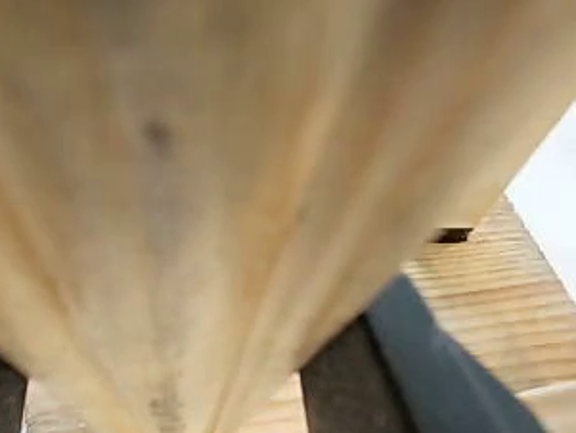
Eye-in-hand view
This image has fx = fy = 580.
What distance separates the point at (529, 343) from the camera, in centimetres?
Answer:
Roughly 25.3 cm
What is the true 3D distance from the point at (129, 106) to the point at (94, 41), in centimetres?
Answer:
Roughly 0.6 cm
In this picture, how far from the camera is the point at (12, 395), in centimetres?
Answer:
Roughly 7.7 cm
